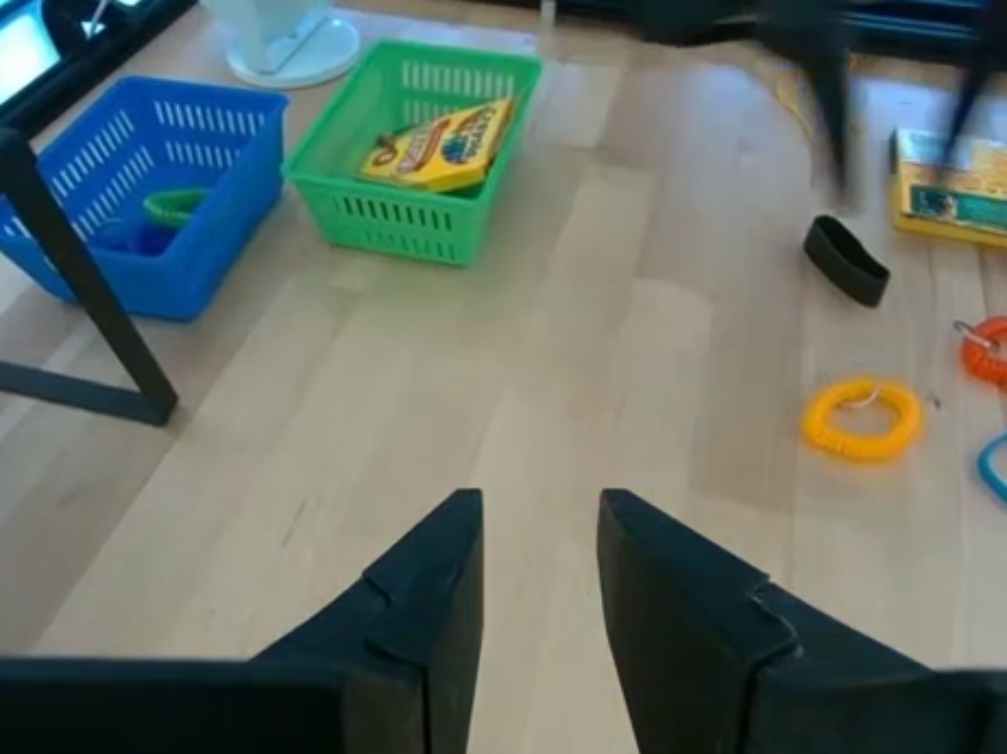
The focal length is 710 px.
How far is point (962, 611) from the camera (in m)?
0.28
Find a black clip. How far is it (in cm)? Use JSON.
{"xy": [842, 260], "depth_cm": 38.4}
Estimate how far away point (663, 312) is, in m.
0.38
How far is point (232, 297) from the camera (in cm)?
39.6
